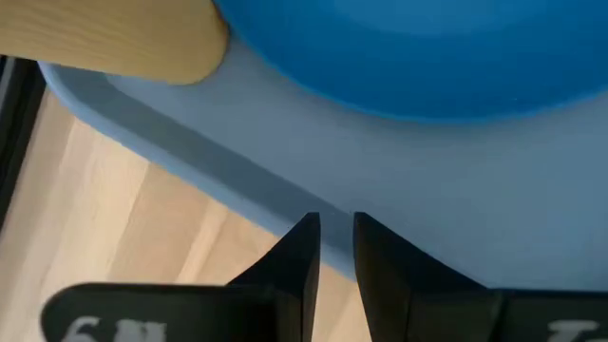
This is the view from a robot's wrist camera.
[INFO] camera depth of the tray @ (427, 190): 14.6cm
[INFO] camera depth of point (395, 55): 13.9cm
[INFO] camera depth of point (269, 268): 6.5cm
[INFO] camera depth of point (355, 307): 16.1cm
